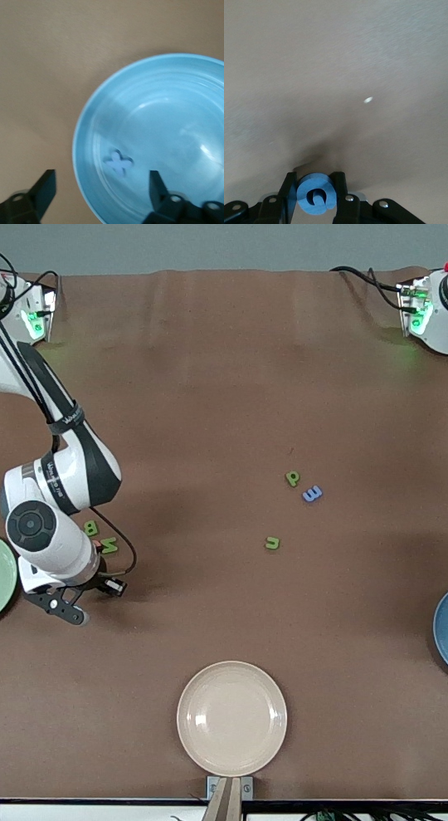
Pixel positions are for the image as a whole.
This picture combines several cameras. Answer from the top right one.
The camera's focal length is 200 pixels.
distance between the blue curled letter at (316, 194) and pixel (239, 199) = 7.3 cm
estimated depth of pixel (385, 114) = 15.3 cm
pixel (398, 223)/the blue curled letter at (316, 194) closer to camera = Pixel (398, 223)
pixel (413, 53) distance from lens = 14.6 cm
